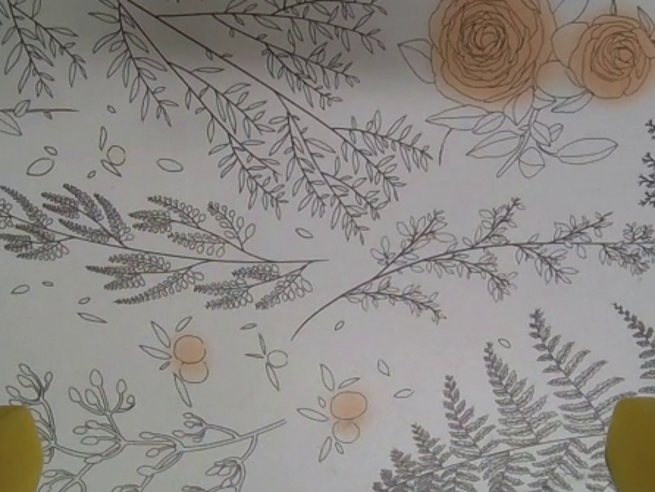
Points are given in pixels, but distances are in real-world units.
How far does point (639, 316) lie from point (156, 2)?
7.53 inches

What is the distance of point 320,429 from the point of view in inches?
7.97

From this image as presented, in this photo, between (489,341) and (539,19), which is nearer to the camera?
(539,19)

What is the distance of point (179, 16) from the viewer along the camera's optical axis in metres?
0.166

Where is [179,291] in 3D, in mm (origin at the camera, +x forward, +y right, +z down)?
(186, -48, 15)

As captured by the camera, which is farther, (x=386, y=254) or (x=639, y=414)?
(x=386, y=254)

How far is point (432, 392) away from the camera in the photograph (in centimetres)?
20.3

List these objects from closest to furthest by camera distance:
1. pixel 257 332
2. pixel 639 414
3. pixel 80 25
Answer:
pixel 639 414, pixel 80 25, pixel 257 332

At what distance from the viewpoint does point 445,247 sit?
191 mm

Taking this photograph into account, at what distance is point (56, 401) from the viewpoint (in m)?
0.191

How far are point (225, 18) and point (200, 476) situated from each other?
0.504 feet

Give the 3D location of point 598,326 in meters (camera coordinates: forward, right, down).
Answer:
(0.203, 0.095, 0.028)

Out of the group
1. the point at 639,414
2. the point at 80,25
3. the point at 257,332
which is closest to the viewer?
the point at 639,414

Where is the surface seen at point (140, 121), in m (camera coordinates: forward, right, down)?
(0.172, -0.058, -0.038)

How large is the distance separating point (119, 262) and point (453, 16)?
5.12 inches

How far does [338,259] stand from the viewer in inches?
7.42

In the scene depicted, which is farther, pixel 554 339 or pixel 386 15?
pixel 554 339

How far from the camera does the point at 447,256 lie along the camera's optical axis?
19.2 cm

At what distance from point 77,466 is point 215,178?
4.38 inches

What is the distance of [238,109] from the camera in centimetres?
17.4

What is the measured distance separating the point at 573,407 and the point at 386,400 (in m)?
0.068

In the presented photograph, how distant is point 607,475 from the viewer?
0.218 metres

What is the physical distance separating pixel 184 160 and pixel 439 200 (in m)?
0.083
